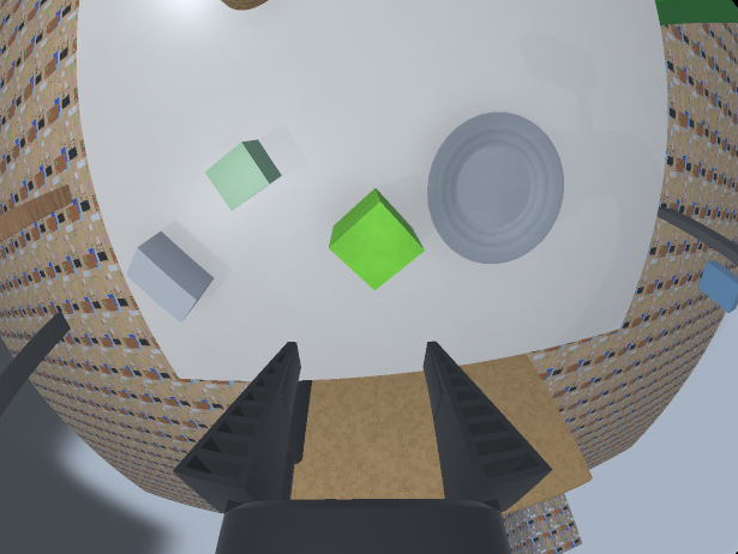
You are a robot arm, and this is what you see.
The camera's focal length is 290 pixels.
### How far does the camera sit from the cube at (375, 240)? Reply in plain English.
21.8 centimeters from the camera.

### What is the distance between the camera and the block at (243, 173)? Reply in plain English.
19.8 centimeters.

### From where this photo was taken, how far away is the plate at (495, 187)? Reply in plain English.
24.8 centimeters, roughly.

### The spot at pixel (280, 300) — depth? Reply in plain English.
Depth: 30.3 centimeters.

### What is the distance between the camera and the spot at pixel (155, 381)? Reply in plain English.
About 139.9 centimeters.

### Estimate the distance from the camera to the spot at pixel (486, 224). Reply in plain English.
Depth: 26.6 centimeters.

